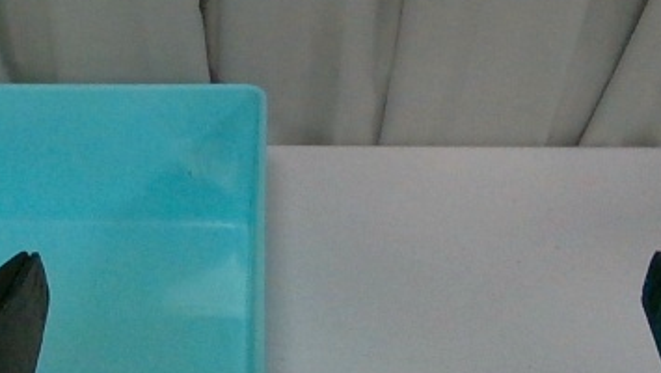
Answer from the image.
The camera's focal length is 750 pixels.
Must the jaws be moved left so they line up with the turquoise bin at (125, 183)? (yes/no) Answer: yes
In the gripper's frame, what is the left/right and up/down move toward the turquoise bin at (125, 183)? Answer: Move the gripper 9.8 centimetres left and 21.2 centimetres down.
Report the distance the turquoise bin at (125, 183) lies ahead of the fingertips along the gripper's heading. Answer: 30.6 centimetres in the pointing direction.
